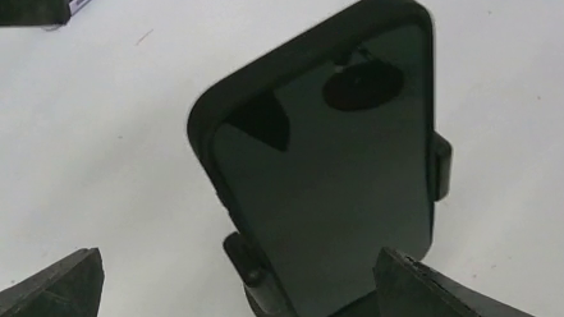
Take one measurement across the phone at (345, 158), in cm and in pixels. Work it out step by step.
Real size ≈ 8.6 cm
Endpoints: (234, 221), (432, 111)
Size in the image = √((432 − 234)² + (221 − 111)²) = 227 px
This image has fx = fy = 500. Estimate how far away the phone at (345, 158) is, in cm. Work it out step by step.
Depth = focal length × real size / size in the image = 500 × 8.6 / 227 = 18.9 cm
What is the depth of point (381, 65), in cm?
16.1
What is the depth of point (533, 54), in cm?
43.9
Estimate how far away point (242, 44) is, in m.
0.495
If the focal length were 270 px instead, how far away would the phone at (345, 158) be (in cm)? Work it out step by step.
Depth = focal length × real size / size in the image = 270 × 8.6 / 227 = 10.2 cm
